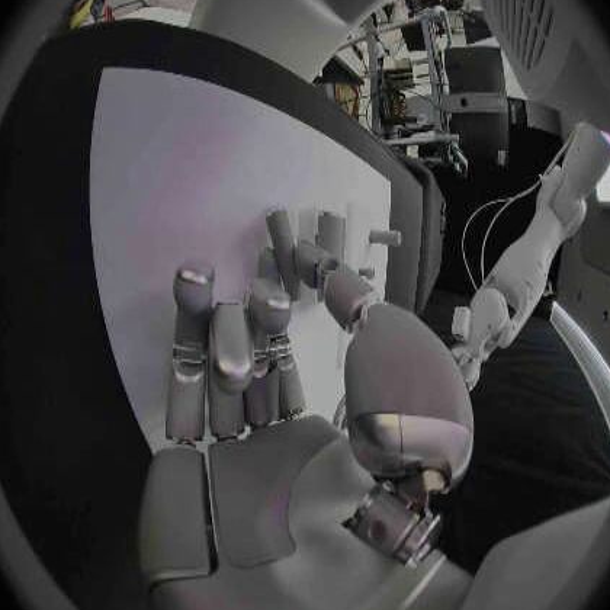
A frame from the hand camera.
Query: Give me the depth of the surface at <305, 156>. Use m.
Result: That's 0.154 m.
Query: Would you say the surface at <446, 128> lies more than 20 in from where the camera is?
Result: Yes
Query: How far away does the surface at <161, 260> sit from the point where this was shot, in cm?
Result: Depth: 9.1 cm.
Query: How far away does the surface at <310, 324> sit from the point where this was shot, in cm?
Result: Approximately 19.8 cm.
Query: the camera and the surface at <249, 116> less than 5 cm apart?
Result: No
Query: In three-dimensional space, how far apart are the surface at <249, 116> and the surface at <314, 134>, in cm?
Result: ~7.0 cm
